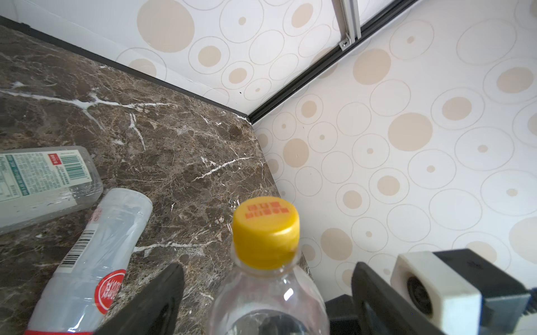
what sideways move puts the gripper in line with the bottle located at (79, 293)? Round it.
7 inches left.
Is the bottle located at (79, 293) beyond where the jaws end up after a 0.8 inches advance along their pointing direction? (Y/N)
Y.
